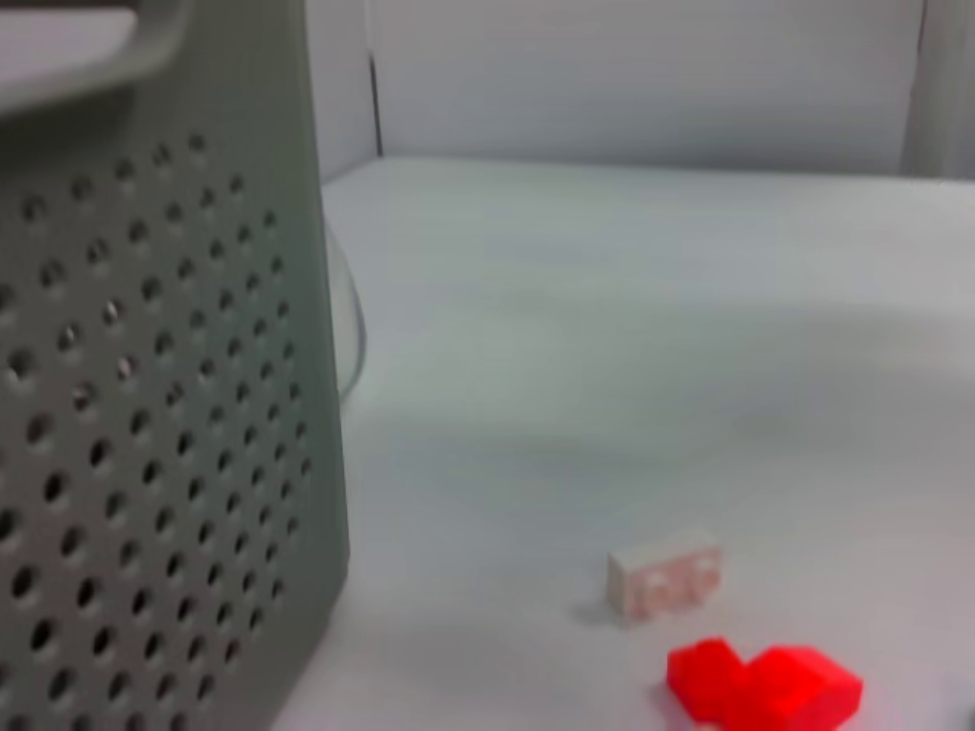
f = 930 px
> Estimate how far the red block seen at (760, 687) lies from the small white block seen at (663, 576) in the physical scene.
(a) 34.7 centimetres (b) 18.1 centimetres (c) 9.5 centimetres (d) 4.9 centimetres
(d)
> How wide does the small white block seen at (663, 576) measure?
2.0 centimetres
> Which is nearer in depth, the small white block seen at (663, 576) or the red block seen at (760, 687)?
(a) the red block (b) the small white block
(a)
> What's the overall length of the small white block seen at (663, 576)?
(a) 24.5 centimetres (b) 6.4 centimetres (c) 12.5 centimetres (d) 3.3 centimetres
(d)
